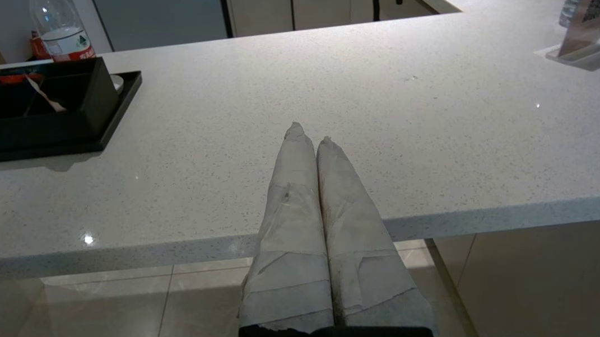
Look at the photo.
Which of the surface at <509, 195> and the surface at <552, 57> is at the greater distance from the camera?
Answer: Farther: the surface at <552, 57>
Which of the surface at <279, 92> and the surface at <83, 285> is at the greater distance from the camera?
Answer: Farther: the surface at <83, 285>
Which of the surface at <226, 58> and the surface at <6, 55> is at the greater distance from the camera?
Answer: Farther: the surface at <6, 55>
